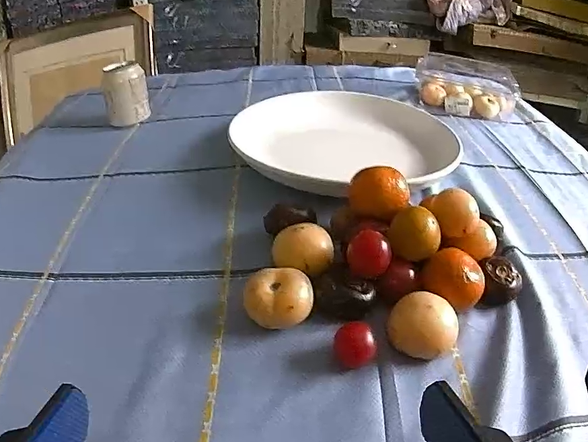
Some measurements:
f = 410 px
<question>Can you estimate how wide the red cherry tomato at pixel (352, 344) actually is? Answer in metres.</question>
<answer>Somewhere near 0.026 m.</answer>
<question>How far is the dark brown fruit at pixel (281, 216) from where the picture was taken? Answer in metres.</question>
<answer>Somewhere near 0.311 m.</answer>
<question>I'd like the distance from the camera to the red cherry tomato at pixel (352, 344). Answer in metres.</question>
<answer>Estimated at 0.237 m.</answer>
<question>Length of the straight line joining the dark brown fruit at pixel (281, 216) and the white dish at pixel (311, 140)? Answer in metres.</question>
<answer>Roughly 0.195 m in a straight line.</answer>
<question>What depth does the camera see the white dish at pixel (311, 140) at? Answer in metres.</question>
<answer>Maybe 0.466 m.</answer>
